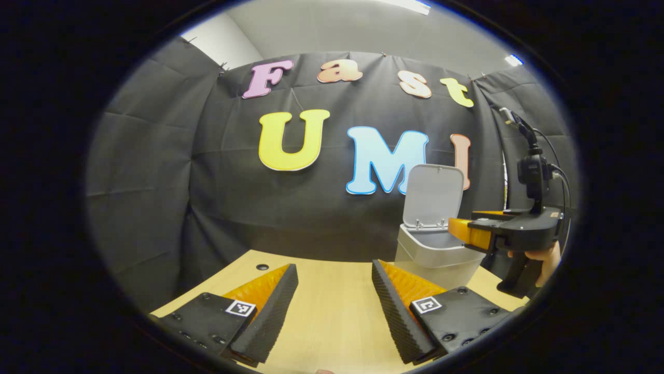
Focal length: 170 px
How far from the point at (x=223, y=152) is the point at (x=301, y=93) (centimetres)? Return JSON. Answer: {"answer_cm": 56.9}
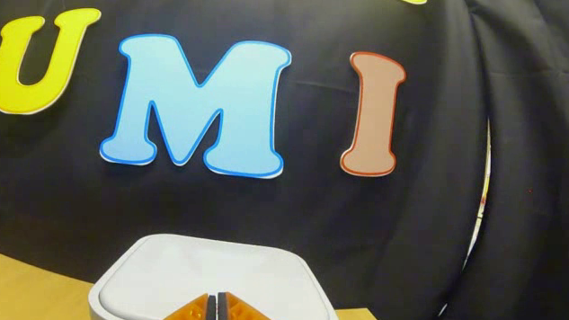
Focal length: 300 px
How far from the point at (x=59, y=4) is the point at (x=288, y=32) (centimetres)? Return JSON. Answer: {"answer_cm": 56.9}
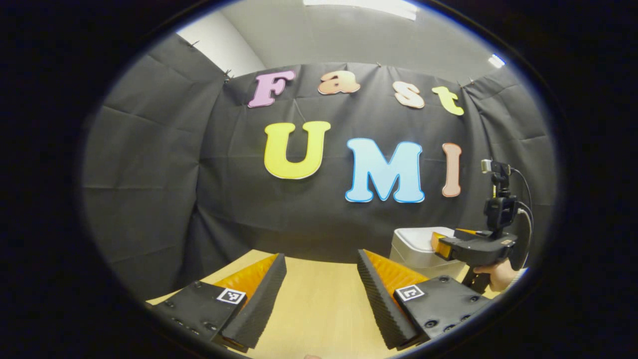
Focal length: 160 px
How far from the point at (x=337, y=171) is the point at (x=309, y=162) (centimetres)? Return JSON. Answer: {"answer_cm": 15.1}
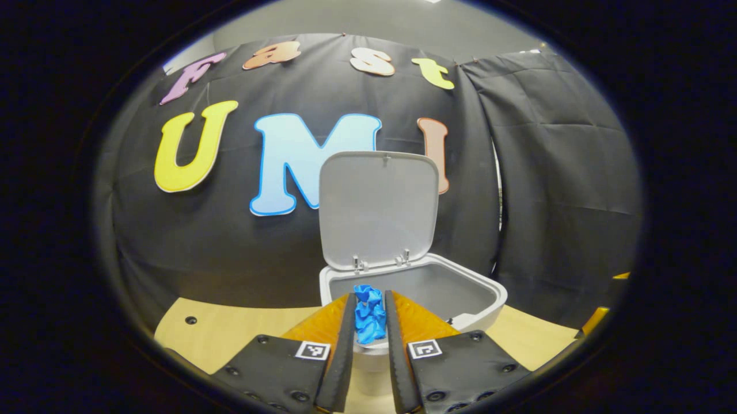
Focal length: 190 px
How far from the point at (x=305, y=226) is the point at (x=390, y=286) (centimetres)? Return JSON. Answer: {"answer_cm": 33.4}
